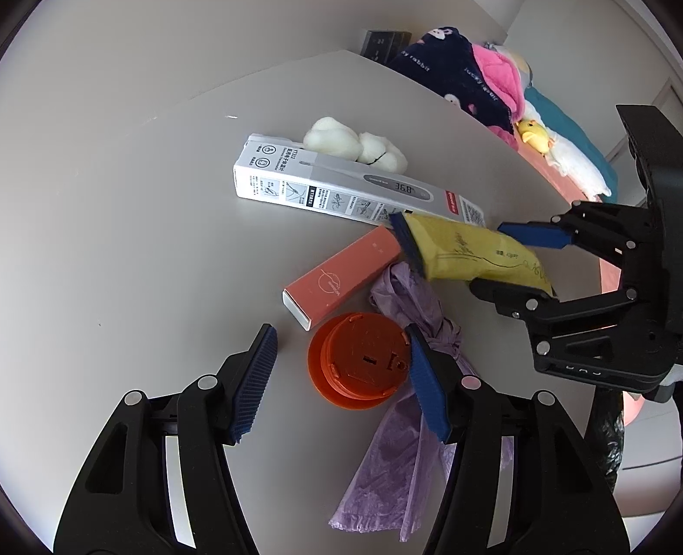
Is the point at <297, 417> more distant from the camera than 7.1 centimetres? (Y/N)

Y

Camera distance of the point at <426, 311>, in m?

0.125 metres

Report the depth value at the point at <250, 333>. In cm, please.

12.1 centimetres

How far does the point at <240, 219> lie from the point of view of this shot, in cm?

14.4 centimetres

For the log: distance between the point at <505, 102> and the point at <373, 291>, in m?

0.491 metres

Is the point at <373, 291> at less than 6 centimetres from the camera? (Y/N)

N

